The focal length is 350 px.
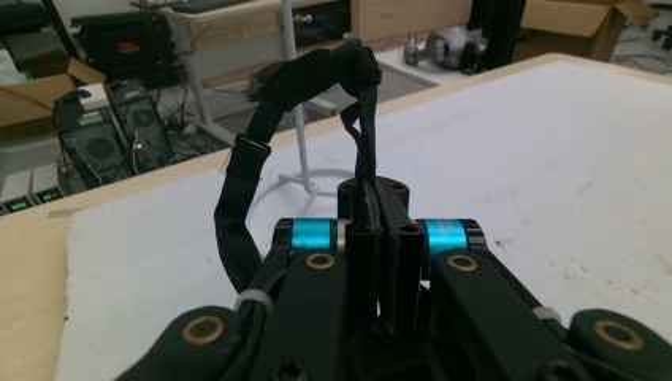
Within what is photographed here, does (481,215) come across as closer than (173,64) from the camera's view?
Yes

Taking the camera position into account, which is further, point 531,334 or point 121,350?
point 121,350

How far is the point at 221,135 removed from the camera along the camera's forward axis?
1720 millimetres

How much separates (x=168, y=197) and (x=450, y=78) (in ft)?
7.881

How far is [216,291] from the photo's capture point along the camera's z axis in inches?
9.77

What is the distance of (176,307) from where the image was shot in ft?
0.783

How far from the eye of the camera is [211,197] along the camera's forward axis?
0.340 metres

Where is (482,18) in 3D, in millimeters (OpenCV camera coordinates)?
(1442, -1698, 3369)

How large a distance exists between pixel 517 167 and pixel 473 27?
12.230 ft

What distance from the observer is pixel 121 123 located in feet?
4.543

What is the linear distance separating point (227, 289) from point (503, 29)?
1.557 m

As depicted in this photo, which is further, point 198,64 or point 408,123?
point 198,64

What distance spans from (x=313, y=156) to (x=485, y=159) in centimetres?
19.2

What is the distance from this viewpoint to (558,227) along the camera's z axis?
0.288m

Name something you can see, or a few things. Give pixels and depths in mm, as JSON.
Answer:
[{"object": "black fabric strap", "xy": [248, 162], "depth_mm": 134}]

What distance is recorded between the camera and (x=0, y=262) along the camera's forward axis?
0.984 ft

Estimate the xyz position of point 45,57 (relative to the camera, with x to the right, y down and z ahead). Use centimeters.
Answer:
(-180.9, -82.4, 212.2)

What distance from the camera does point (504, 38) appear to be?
4.620 feet
